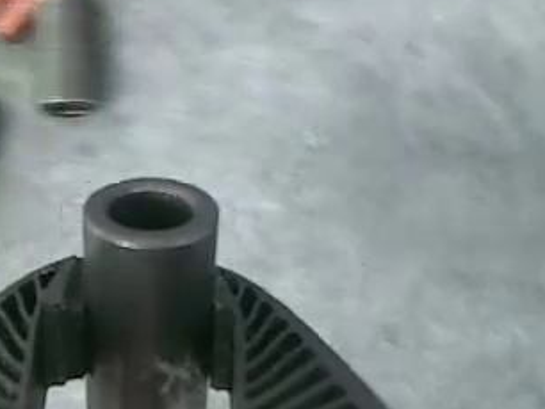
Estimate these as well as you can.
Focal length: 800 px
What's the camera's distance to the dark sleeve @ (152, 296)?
115 mm.
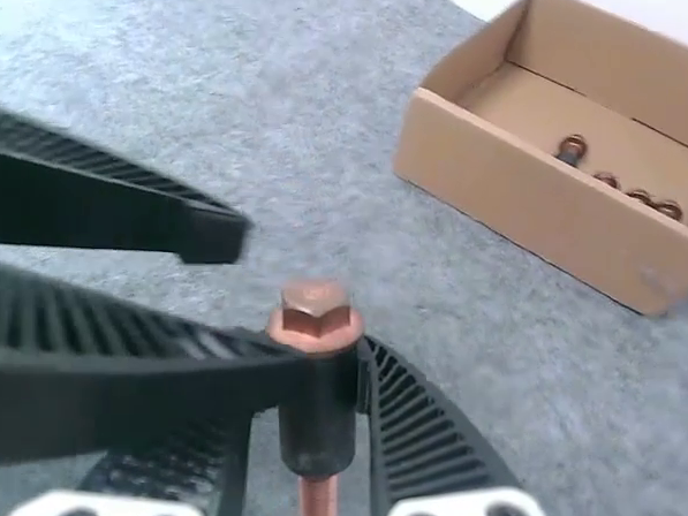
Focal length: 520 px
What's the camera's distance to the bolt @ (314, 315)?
110 mm.
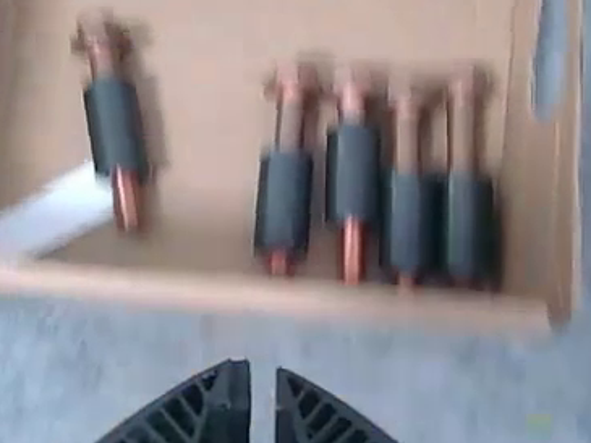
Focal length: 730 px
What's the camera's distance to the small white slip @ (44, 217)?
253 mm.
